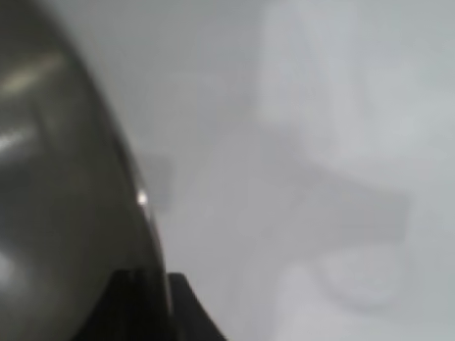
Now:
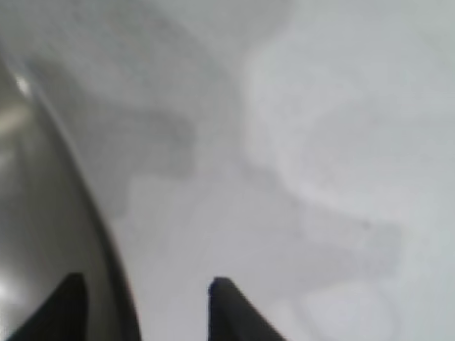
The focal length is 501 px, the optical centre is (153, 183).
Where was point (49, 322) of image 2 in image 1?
on the gripper
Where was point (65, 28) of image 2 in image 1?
out of view
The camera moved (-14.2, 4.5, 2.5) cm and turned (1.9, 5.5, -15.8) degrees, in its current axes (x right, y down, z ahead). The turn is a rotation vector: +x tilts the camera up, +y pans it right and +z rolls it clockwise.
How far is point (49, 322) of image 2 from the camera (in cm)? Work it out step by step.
Same point in image 1: it moves with the camera, so can't triangulate
Estimated depth ≈ 9.4 cm
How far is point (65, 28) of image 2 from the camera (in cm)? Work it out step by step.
Same point in image 1: out of view, so can't triangulate
Estimated depth ≈ 15.7 cm
